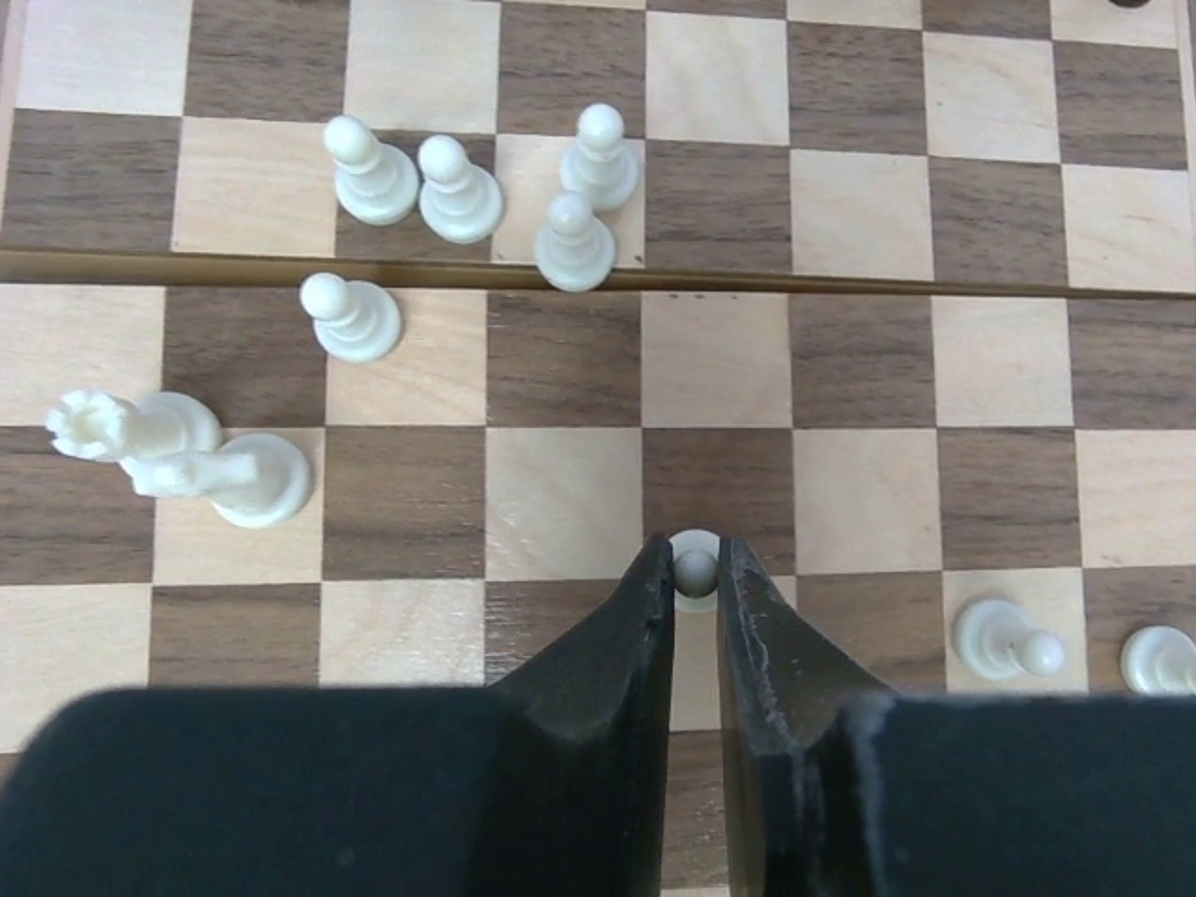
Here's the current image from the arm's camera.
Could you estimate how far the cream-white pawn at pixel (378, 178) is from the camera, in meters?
I'd estimate 0.151m.
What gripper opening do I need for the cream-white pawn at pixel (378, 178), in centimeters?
About 2.0cm across.
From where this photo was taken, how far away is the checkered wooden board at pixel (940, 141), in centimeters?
The depth is 17.6cm.
